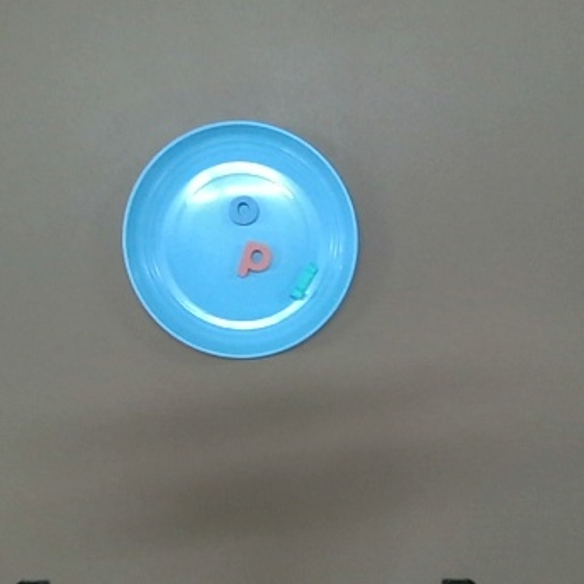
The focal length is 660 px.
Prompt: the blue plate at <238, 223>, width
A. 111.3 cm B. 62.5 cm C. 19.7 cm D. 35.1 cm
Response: C

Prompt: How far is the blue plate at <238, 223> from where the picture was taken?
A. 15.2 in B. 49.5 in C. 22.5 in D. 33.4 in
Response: C

